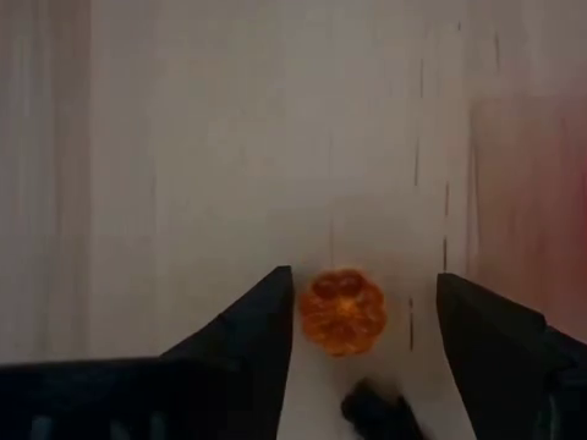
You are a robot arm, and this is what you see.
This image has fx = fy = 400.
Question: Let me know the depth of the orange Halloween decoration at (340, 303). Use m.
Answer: 0.107 metres

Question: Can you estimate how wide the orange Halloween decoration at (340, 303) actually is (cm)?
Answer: 2.3 centimetres

